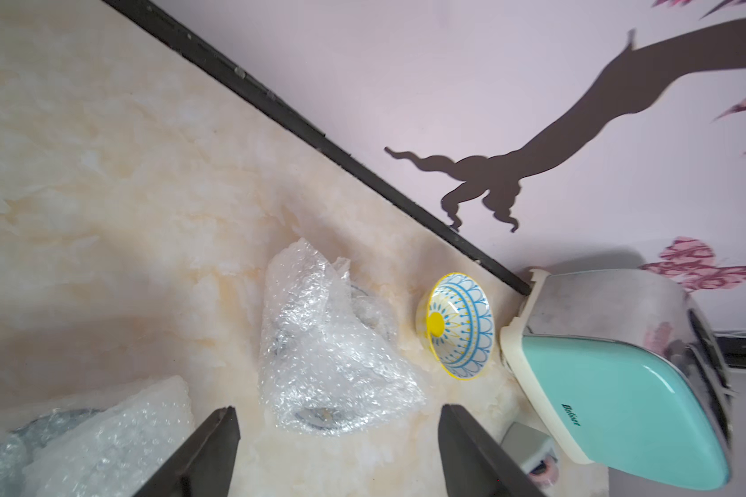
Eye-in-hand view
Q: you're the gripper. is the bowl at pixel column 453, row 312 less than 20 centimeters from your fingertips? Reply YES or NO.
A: NO.
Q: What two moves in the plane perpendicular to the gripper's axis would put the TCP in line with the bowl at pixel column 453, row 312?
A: Right: 16.6 centimeters, then down: 16.2 centimeters.
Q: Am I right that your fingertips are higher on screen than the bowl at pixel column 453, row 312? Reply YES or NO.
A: NO.
